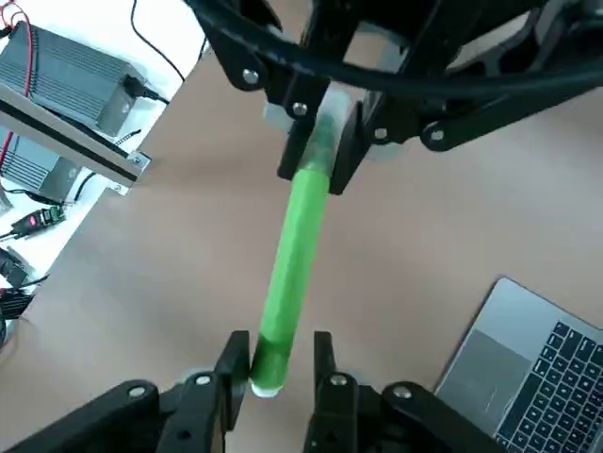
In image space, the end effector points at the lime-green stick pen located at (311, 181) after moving up.
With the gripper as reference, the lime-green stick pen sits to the right.
